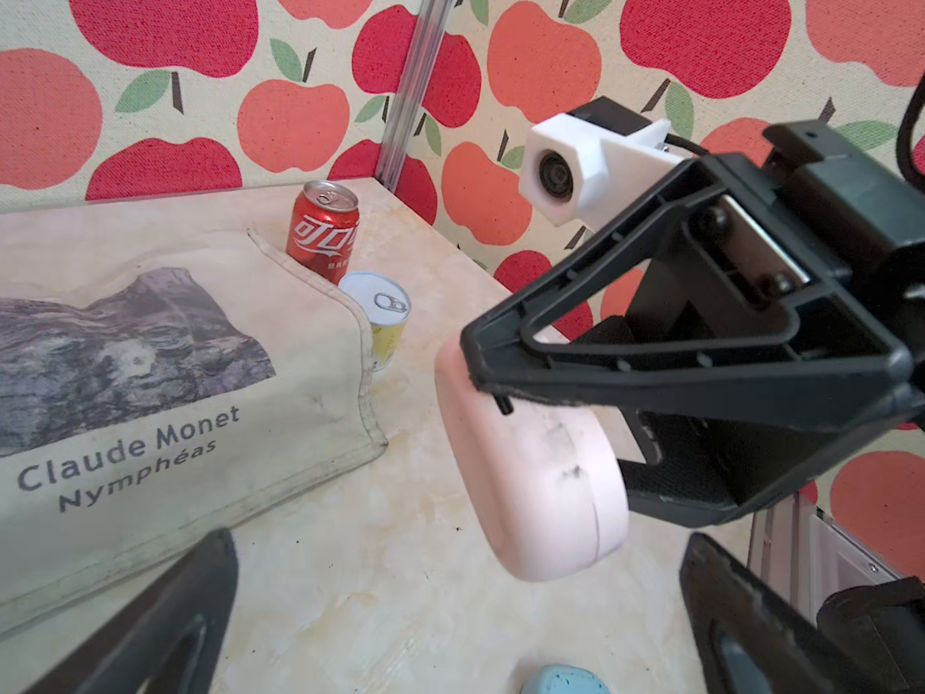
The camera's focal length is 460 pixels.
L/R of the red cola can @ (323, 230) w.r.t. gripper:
left
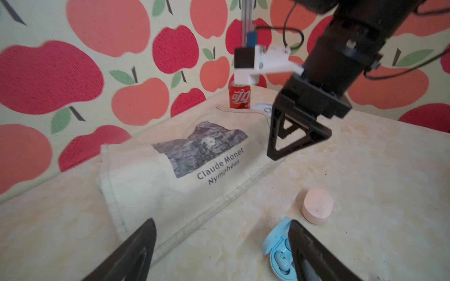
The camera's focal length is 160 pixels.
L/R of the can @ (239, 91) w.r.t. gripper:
right
